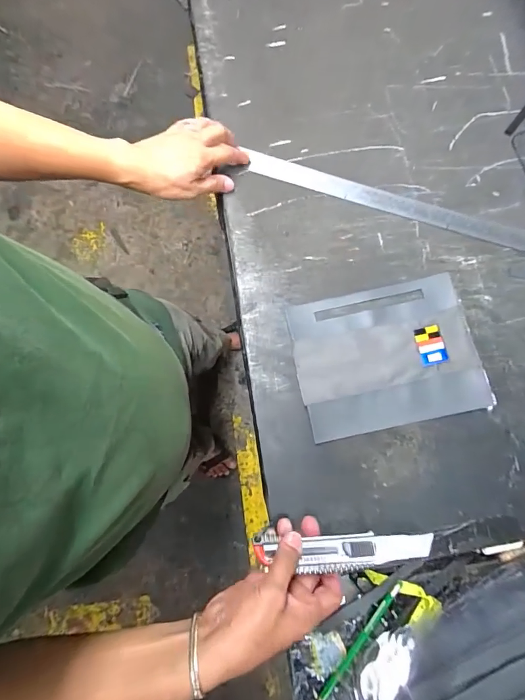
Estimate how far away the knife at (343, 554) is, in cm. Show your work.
Edge pixels: (253, 550), (430, 556)
Actual span parallel to the image plane ~ 17.4 cm
Span in the image = sqrt((430 - 253)**2 + (556 - 550)**2) = 177 px
Focal length ~ 380 px
Distance = focal length * actual span / span in the image = 380 * 17.4 / 177 = 37.4 cm
